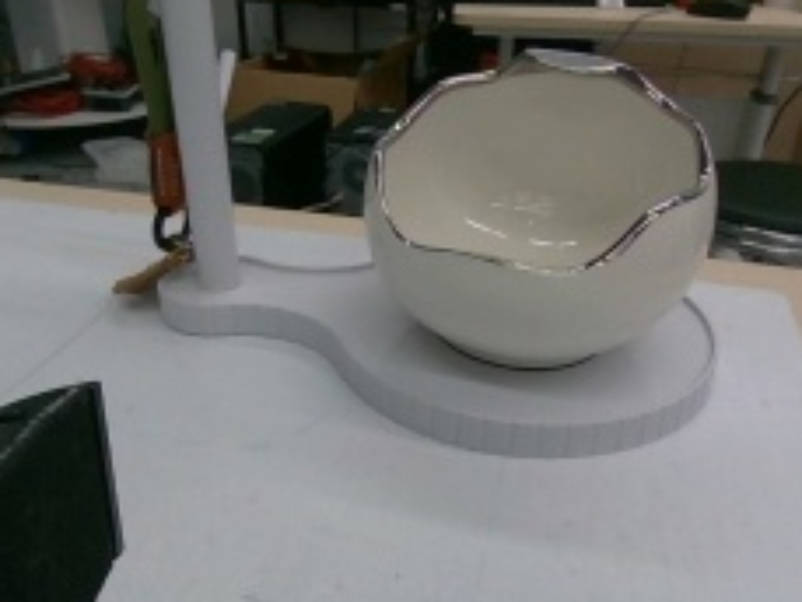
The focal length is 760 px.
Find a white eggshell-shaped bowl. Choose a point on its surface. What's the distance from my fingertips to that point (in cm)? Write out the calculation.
Where the fingertips would meet: at (447, 439), depth ≈ 11.2 cm
White eggshell-shaped bowl: at (541, 208), depth ≈ 32.5 cm
Ahead = object depth - fingertip depth = 32.5 - 11.2 = 21.3 cm
Right of the fingertips ≈ 5.7 cm
Down from the fingertips ≈ -8.3 cm
Total distance = sqrt(ahead^2 + right^2 + down^2) = sqrt(21.3^2 + 5.7^2 + (-8.3)^2) = 23.6 cm
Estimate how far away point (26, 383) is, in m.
0.314
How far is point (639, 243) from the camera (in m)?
0.247
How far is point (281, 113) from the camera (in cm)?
184.0
